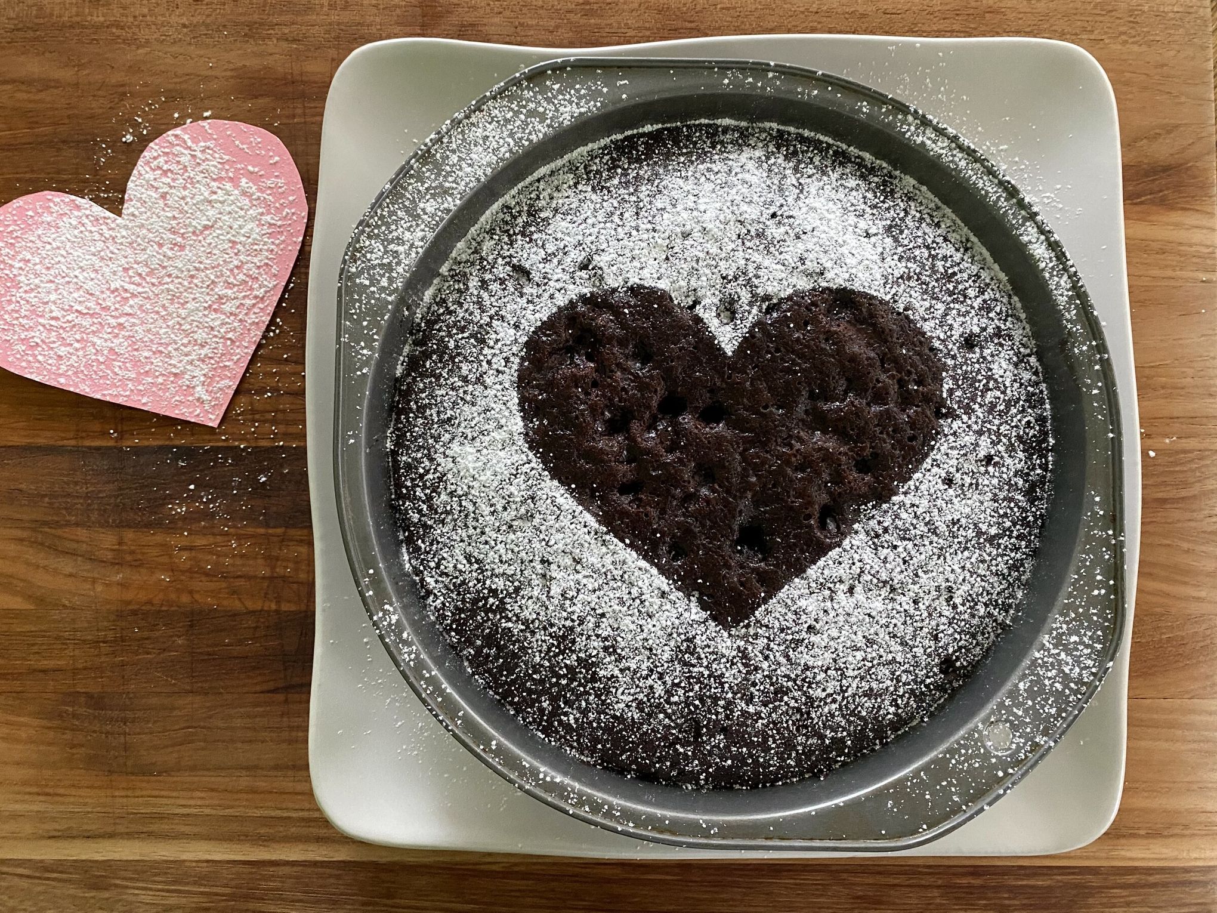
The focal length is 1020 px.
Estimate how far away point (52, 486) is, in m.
0.385
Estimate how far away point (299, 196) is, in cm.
37.2
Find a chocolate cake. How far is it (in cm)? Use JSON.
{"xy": [718, 453], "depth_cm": 32.7}
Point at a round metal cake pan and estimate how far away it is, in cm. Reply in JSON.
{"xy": [1065, 552], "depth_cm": 32.6}
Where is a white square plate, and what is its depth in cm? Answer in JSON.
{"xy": [349, 662], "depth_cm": 34.7}
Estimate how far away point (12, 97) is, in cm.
38.2
